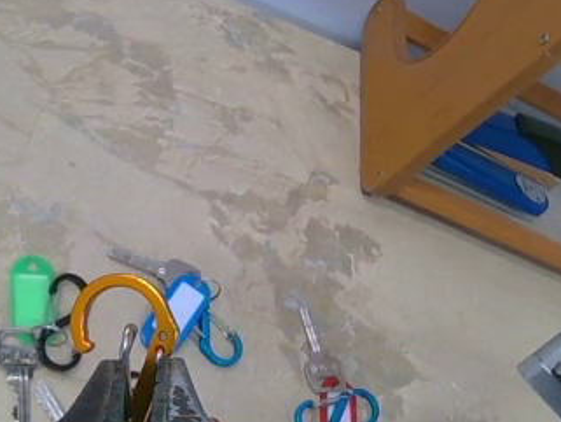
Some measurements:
> Compare the depth of pixel <179, 258> and pixel <465, 161>. Which is farther?
pixel <465, 161>
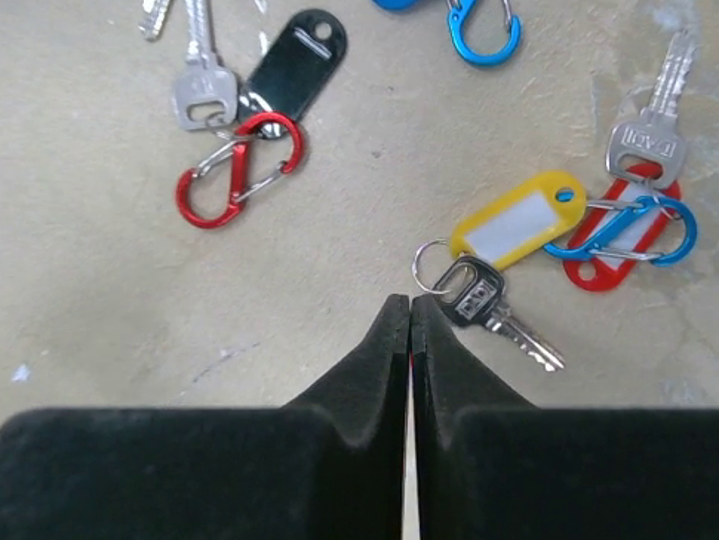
> Compare the depth of pixel <454, 112> and pixel <25, 244>. Which is farther?
pixel <25, 244>
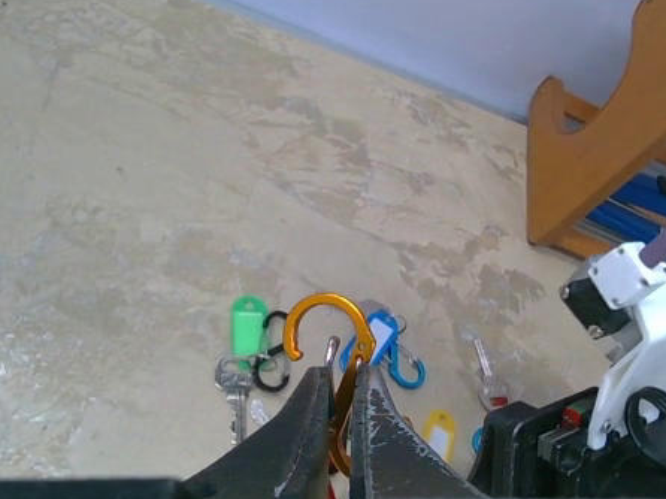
> Compare the depth of pixel <17, 115> and pixel <87, 318>. Which is farther?
pixel <17, 115>
